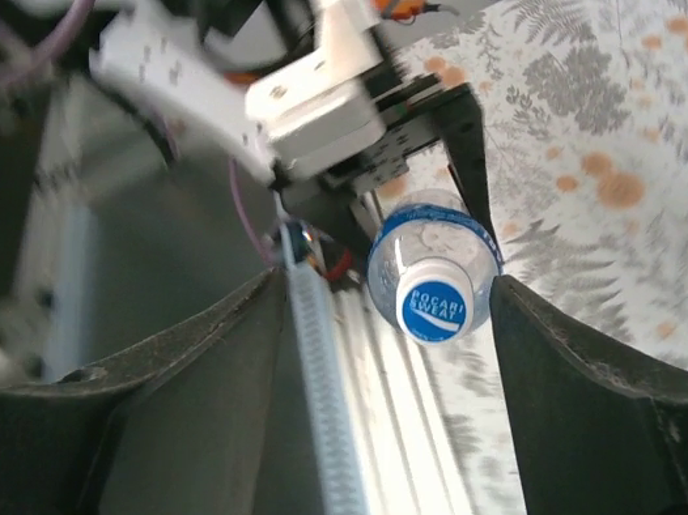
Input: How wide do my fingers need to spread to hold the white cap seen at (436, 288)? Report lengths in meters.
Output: I'd put it at 0.028 m.
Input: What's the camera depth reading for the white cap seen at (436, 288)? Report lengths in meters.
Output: Approximately 0.192 m.
